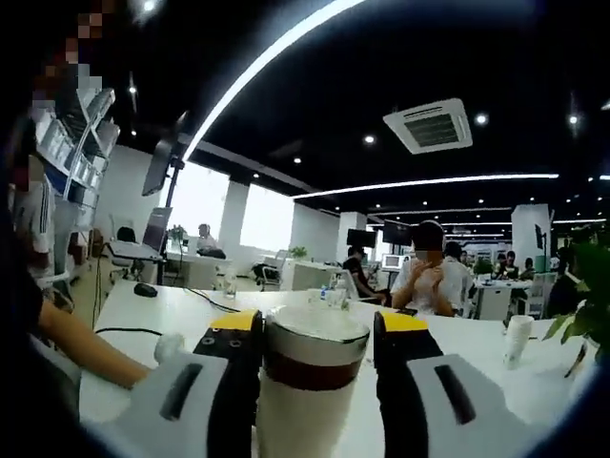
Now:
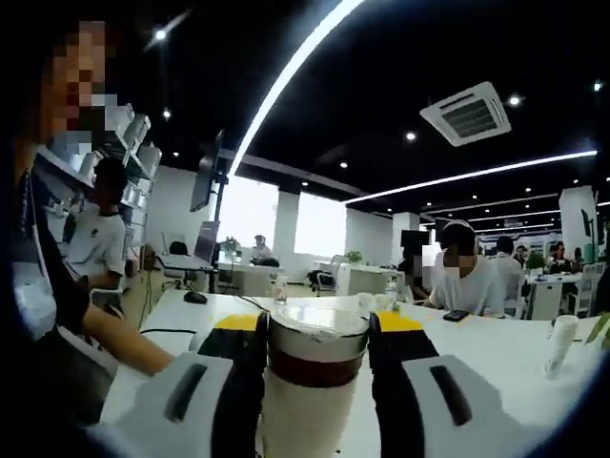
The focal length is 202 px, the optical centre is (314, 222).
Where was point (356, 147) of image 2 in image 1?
[314, 144]
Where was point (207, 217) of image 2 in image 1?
[157, 202]
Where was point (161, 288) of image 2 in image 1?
[109, 278]
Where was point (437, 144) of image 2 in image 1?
[396, 150]
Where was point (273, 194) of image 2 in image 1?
[223, 183]
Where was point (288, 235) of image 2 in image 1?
[235, 226]
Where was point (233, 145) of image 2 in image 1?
[192, 130]
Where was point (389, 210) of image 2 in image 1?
[337, 208]
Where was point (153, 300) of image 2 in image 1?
[103, 291]
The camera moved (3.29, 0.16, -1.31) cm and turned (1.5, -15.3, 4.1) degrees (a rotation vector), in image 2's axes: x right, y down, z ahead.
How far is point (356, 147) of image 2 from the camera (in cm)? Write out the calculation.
Same point in image 1: (314, 144)
Lens distortion: small
With the camera's turn undone = (314, 144) rotated by (-1.5, 15.3, -4.1) degrees = (363, 146)
Shift in x = 363 − 356 = 7 px, too small to triangulate
Estimated depth ≈ 331.2 cm
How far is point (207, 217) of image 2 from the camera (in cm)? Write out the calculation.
Same point in image 1: (157, 202)
Lens distortion: too large to triangulate
Estimated depth ≈ 397.6 cm
